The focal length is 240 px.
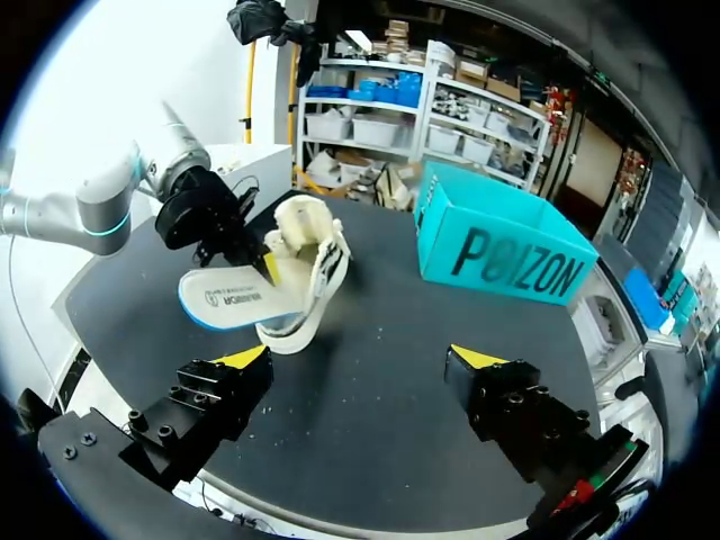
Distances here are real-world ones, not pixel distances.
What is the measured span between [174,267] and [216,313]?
0.324 meters

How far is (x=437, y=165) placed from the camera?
545mm

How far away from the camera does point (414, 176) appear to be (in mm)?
1985

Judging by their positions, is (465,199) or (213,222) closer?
(213,222)

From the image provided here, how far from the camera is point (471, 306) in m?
0.391

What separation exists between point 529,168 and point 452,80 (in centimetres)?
114.3

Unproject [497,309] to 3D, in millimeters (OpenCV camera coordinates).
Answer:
(256, 79, 390)

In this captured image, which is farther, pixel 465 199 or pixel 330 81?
pixel 330 81

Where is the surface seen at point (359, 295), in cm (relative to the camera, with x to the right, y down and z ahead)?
(-0.3, 4.5, 38.5)

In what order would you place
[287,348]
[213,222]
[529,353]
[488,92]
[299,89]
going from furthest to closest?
[299,89] → [488,92] → [529,353] → [287,348] → [213,222]

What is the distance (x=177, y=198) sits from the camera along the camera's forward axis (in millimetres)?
190

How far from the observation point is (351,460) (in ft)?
0.630

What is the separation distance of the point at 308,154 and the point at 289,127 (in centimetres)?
61.7

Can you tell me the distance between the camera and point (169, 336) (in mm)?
262

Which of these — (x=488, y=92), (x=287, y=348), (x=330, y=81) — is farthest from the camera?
(x=330, y=81)

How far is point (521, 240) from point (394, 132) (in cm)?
196.5

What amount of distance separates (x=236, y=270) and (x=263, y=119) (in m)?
2.278

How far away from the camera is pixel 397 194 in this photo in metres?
1.875

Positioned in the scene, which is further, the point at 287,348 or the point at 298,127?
the point at 298,127

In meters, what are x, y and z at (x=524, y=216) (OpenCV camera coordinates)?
(0.480, -0.151, 0.569)

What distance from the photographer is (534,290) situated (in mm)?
401

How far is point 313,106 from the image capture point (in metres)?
2.159

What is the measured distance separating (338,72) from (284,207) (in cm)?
258.2
